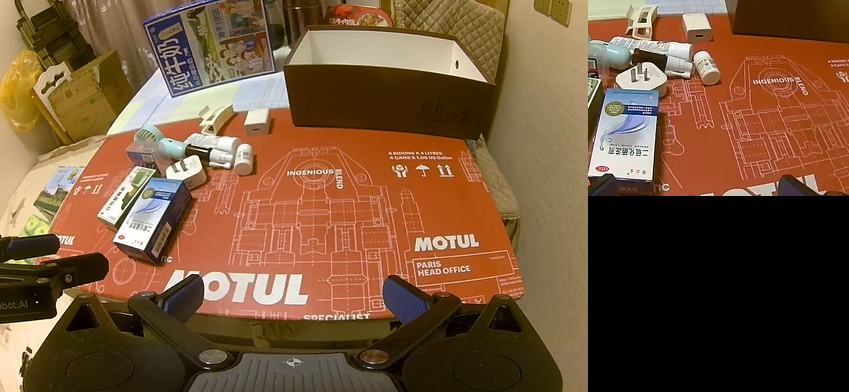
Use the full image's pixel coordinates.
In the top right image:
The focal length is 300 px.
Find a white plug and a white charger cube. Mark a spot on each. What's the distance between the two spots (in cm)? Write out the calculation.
White plug: pixel (642, 80), depth ≈ 37.7 cm
White charger cube: pixel (696, 27), depth ≈ 47.0 cm
Gap in the image plane ≈ 11.5 cm
Depth gap = 47.0 - 37.7 = 9.3 cm
Total distance = √(gap in the image plane² + depth gap²) = √(11.5² + 9.3²) = 14.8 cm
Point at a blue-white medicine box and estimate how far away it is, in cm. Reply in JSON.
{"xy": [626, 131], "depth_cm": 30.7}
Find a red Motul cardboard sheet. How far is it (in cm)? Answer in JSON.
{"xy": [786, 107], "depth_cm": 40.4}
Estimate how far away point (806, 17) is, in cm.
48.1
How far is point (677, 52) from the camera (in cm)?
42.7
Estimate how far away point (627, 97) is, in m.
0.338
